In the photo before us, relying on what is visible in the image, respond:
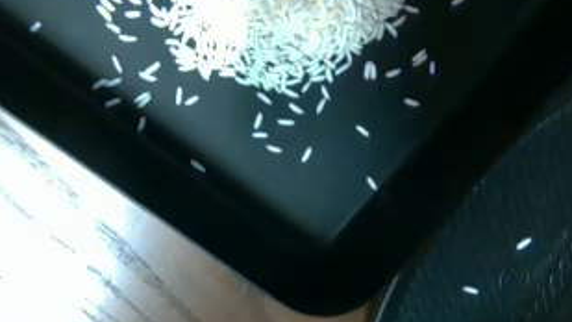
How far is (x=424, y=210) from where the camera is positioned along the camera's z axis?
0.227 m

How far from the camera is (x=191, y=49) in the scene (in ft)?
0.744

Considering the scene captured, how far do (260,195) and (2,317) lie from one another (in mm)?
120

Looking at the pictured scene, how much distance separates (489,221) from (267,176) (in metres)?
0.096

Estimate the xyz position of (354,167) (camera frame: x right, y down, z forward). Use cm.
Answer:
(2.8, 0.3, 24.6)

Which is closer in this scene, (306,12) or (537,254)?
(306,12)

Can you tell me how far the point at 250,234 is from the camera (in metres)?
0.242

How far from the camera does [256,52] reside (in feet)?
0.754

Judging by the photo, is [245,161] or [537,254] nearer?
[245,161]

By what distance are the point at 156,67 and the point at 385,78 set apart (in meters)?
0.089

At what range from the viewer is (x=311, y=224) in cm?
25.0

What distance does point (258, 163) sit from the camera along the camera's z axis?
24.1 cm

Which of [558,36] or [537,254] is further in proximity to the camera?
[537,254]

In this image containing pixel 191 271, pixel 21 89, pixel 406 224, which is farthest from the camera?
pixel 191 271

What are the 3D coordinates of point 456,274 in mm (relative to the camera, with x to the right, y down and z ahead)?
(73, 49, 261)

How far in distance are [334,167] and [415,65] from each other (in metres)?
0.051

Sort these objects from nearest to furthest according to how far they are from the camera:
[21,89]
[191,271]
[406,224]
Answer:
[21,89] < [406,224] < [191,271]

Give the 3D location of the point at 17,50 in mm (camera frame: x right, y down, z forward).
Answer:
(-99, -40, 218)

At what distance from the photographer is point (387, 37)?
234 millimetres

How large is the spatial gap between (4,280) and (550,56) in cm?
23.3

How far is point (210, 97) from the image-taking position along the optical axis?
0.232 metres

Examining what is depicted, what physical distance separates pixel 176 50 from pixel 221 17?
21 mm

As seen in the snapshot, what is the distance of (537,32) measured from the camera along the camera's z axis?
0.773 feet
